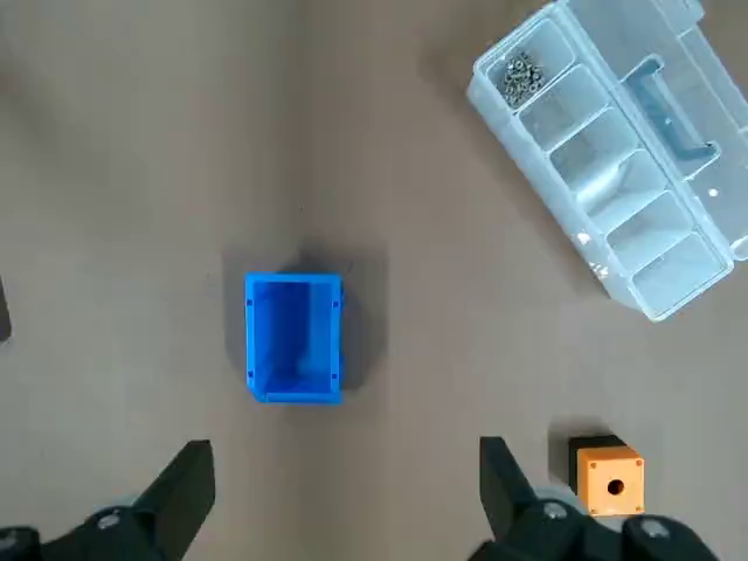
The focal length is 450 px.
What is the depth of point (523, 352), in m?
0.618
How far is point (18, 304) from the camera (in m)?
0.625
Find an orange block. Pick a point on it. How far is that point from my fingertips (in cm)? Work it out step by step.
Where the fingertips would meet: pixel (350, 441), depth ≈ 15.6 cm
Orange block: pixel (607, 475), depth ≈ 57.1 cm
Ahead = object depth − fingertip depth = 57.1 − 15.6 = 41.5 cm
Right of the fingertips ≈ 30.3 cm
Down from the fingertips ≈ 19.1 cm
Straight-line distance = √(ahead² + right² + down²) = √(41.5² + 30.3² + 19.1²) = 54.8 cm
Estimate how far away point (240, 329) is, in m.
0.623
